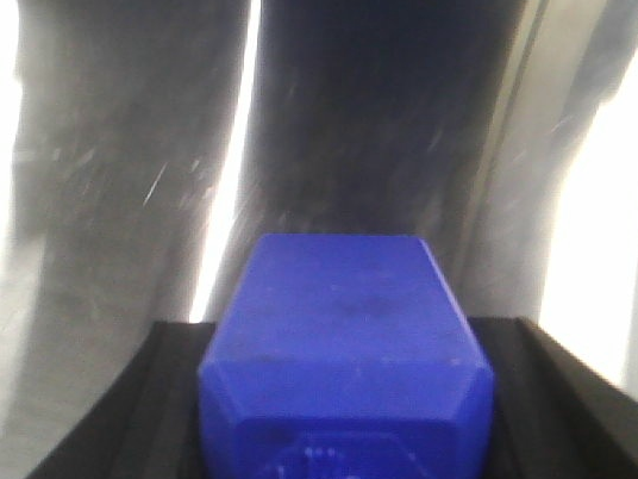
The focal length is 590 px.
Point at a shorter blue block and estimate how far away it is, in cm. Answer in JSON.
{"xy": [345, 374], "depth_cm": 7.7}
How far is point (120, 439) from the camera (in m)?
0.08
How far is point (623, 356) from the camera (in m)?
0.25
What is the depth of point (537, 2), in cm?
31.6
